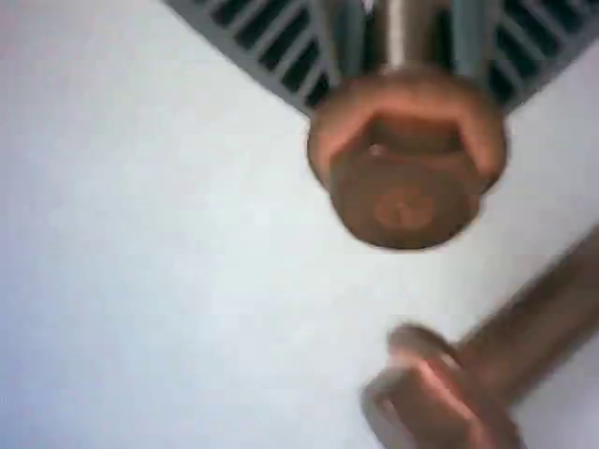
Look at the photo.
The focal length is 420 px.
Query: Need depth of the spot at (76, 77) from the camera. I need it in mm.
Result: The depth is 142 millimeters.
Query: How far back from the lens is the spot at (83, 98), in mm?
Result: I'd estimate 145 millimeters.
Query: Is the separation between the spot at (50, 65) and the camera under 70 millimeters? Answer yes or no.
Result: No.
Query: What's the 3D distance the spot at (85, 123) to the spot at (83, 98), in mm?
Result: The distance is about 8 millimeters.
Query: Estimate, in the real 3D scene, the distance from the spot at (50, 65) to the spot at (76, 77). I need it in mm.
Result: Straight line: 9 millimeters.
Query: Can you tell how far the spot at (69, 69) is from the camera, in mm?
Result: 141 millimeters or so.
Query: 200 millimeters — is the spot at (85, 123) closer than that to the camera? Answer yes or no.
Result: Yes.
